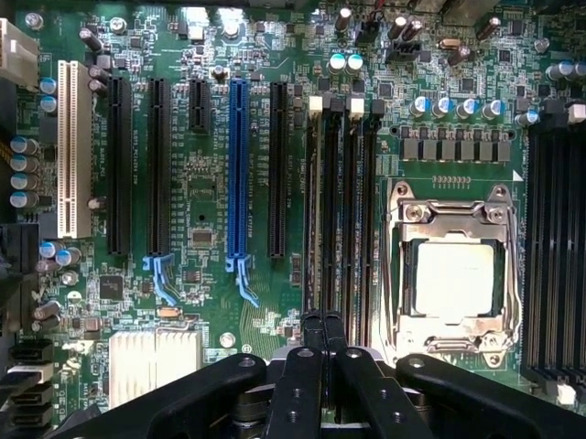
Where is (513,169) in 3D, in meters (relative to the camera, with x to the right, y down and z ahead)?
(0.123, -0.030, 0.199)

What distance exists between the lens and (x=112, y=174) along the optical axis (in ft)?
0.601

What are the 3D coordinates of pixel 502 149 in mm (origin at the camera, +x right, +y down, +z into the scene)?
(113, -40, 192)

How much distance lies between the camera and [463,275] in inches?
7.57

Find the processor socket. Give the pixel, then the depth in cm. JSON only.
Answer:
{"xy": [452, 273], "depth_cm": 19.2}

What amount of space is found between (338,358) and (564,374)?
16.4 cm

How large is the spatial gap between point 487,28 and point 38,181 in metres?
0.248

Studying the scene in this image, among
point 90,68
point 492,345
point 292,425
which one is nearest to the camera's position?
point 292,425

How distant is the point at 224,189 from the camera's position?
192 millimetres

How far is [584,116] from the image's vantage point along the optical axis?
18.1cm

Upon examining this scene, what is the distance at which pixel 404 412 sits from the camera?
0.250ft

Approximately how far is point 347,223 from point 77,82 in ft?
0.494

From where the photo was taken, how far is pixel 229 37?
189 mm

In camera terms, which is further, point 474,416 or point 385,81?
point 385,81

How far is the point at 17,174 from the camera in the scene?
17.8cm

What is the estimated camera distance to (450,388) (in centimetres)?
9.1

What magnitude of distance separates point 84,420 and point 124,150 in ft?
0.408

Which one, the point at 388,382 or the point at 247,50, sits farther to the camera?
the point at 247,50
